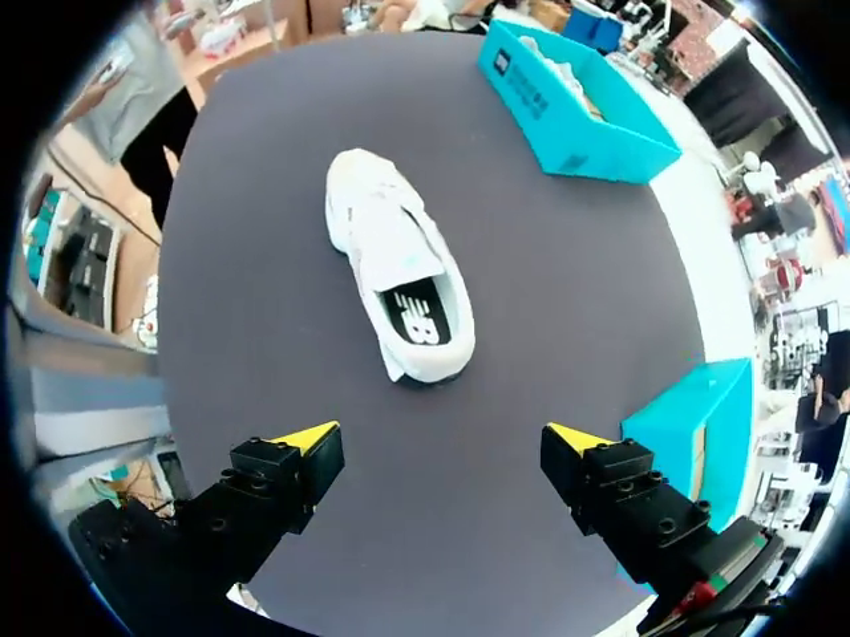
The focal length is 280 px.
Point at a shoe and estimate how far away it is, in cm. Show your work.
Pixel: (391, 258)
Edge pixels: (357, 282), (446, 244)
Apparent size = √((446 - 357)² + (282 - 244)²) = 97 px
Actual size ≈ 8.7 cm
Depth = focal length · actual size / apparent size = 280 · 8.7 / 97 = 25.1 cm
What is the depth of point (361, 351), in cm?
30.2
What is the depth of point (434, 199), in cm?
34.5
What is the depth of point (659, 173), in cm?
39.4
